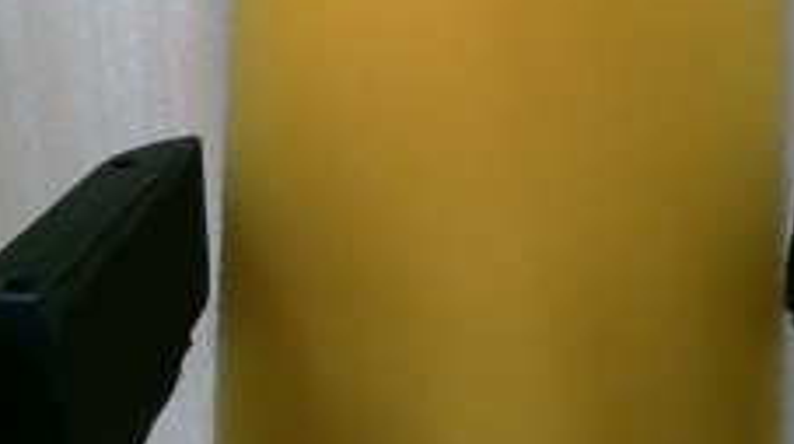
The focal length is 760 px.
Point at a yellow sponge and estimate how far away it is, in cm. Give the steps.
Position in the image: (498, 340)
Opposite edges: (229, 151), (779, 158)
Size in the image = sqrt((779 - 229)**2 + (158 - 151)**2) = 550 px
Real size ~ 6.5 cm
Distance from the camera = focal length * real size / size in the image = 760 * 6.5 / 550 = 9.0 cm
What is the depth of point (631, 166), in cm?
9.0
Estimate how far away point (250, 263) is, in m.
0.087
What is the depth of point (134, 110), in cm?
12.8
